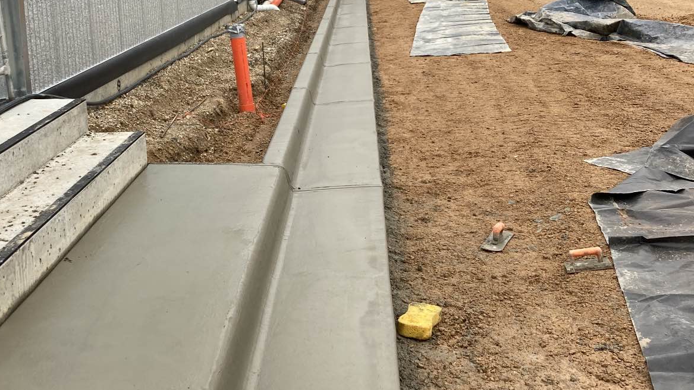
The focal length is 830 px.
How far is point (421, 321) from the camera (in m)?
3.40
